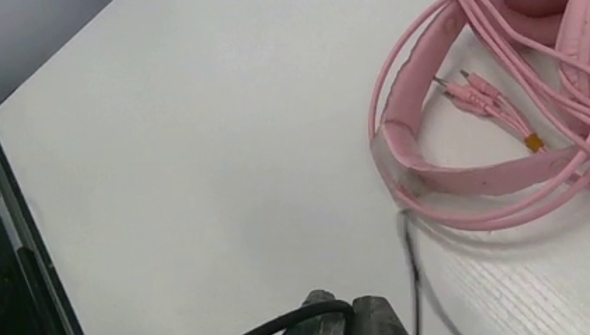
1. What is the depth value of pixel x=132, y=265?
I'd estimate 532 millimeters.
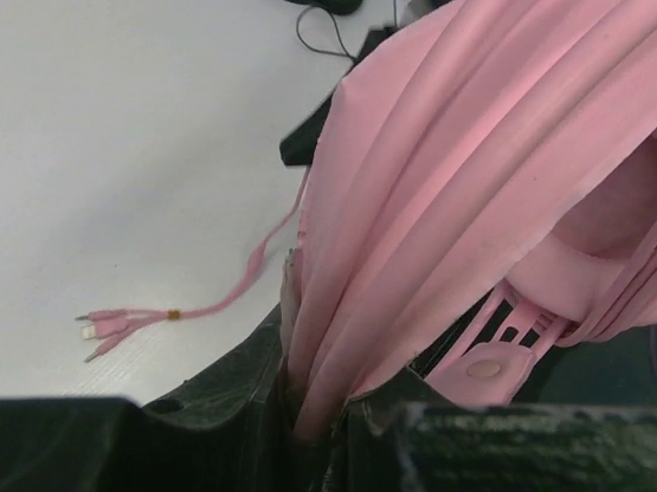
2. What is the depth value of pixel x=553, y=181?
I'd estimate 81 millimeters.
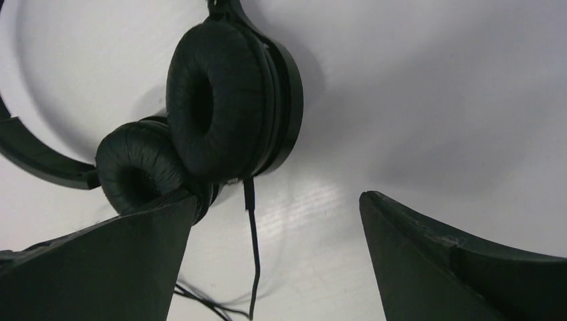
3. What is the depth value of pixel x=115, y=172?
I'd estimate 156 millimeters.
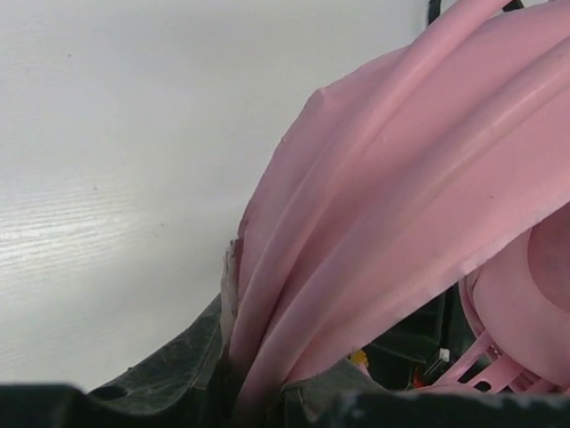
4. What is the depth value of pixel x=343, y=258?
I'd estimate 82 millimeters.
